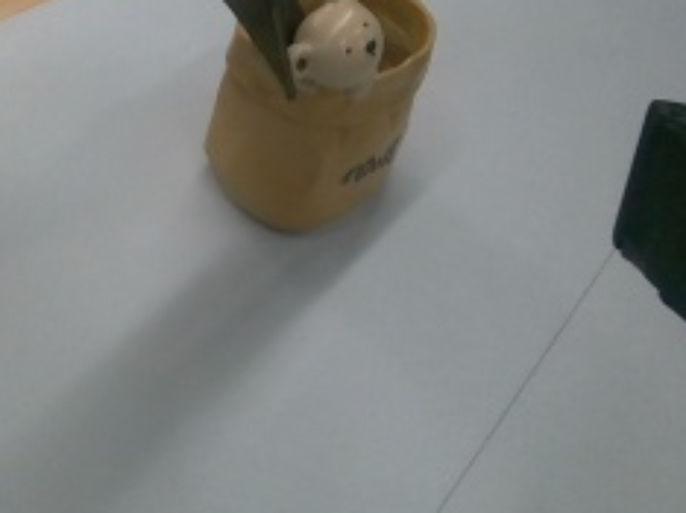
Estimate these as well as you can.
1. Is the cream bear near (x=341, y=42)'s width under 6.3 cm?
yes
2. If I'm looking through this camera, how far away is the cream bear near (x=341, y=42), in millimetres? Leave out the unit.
190
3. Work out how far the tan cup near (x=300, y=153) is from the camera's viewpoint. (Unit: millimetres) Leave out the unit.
229
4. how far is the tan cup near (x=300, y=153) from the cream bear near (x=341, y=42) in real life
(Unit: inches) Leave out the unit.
2.0
